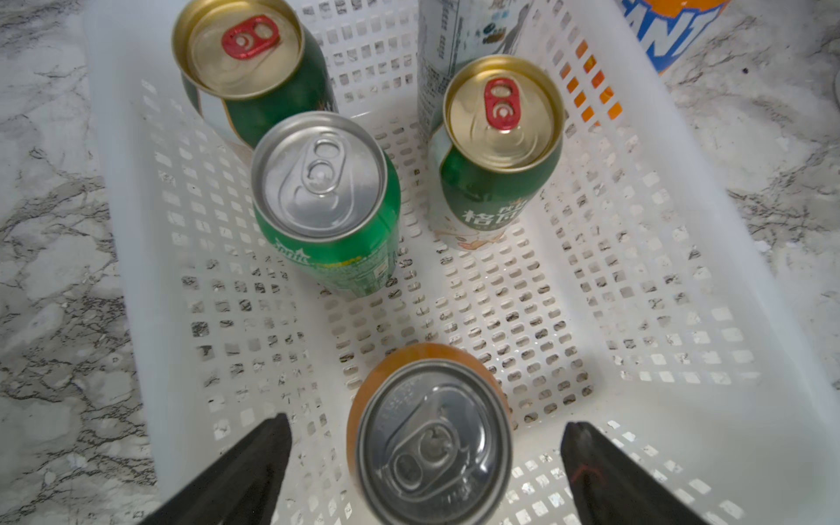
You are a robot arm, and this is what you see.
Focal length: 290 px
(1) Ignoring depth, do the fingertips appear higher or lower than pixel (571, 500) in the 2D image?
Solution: The fingertips are higher in the 2D image.
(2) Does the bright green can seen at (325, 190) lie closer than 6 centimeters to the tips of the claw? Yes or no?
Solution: no
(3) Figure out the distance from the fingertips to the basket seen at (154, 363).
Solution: Distance is 107 millimeters.
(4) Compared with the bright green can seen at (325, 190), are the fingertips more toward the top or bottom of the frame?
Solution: The fingertips are closer to the bottom edge than the bright green can seen at (325, 190).
